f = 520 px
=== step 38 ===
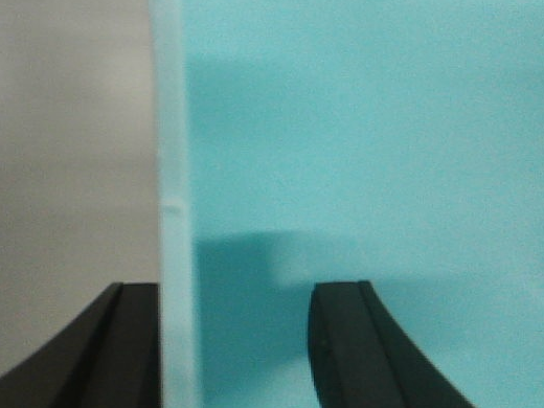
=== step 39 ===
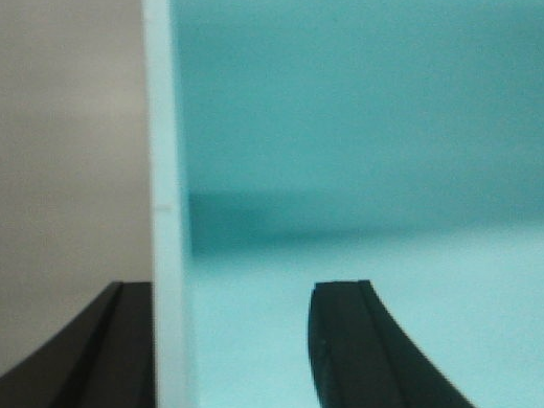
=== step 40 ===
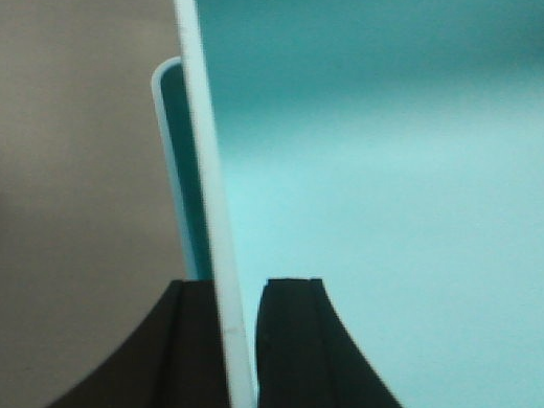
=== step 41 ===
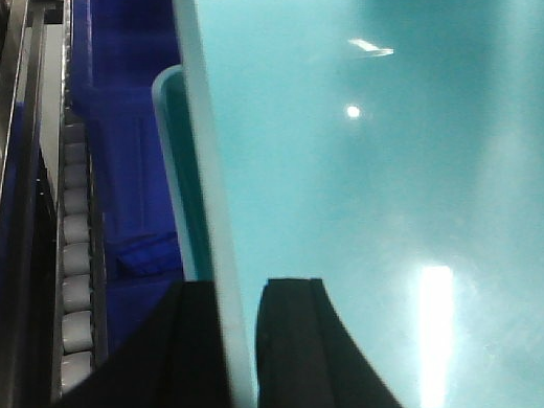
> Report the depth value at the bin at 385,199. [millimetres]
219
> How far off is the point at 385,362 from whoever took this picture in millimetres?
203
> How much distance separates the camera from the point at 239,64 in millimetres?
216
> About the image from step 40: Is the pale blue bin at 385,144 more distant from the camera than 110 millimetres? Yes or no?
Yes
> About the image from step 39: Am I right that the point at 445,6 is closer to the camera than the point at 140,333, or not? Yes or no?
No
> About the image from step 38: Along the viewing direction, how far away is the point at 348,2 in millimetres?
166
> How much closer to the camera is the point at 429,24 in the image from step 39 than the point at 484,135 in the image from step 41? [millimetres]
35
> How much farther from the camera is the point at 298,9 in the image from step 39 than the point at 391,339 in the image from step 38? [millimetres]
85
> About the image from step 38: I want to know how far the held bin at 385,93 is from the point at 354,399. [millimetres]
114
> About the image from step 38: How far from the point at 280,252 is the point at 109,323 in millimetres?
75
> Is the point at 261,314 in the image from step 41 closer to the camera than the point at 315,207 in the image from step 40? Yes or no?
Yes
